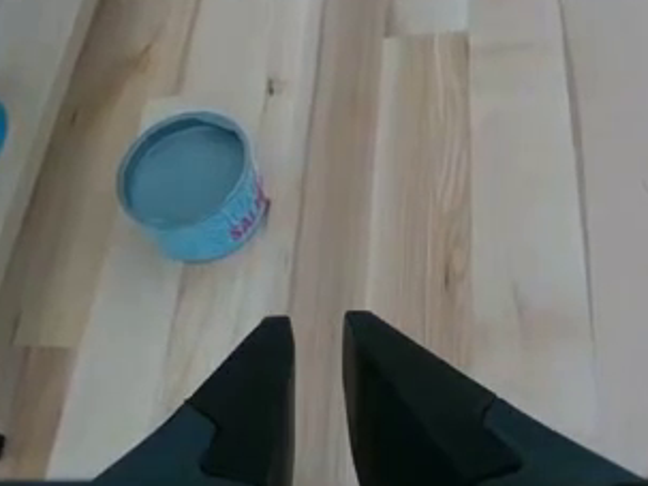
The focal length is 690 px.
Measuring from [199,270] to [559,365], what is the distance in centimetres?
16.0

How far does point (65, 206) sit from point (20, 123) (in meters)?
0.05

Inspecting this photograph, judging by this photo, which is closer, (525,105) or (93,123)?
(525,105)

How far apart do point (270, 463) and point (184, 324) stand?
258 mm

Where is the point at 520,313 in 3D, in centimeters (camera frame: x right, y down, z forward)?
(7.8, 2.8, 29.0)

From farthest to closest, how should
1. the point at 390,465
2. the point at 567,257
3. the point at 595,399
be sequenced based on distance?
the point at 567,257 > the point at 595,399 > the point at 390,465

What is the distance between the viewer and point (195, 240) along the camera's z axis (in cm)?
31.1

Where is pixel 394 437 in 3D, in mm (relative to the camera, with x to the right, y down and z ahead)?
(8, 22, 80)

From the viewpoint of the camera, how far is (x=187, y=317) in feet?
1.04

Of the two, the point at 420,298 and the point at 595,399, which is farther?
the point at 420,298

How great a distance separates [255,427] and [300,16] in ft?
1.18

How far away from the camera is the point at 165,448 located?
6.3 cm

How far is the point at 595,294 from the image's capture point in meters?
0.29

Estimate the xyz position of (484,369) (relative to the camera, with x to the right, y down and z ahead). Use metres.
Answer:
(0.062, 0.049, 0.282)

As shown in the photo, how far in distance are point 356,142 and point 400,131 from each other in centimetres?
2.2

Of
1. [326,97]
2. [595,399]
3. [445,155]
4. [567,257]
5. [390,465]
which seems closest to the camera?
[390,465]

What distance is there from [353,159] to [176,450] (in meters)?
0.28

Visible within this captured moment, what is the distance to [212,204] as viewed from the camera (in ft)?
1.02

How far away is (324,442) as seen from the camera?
0.28m

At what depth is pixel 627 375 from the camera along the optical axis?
0.27m

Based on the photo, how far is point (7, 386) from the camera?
0.31m

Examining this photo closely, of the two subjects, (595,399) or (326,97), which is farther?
(326,97)

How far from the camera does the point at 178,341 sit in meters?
0.31
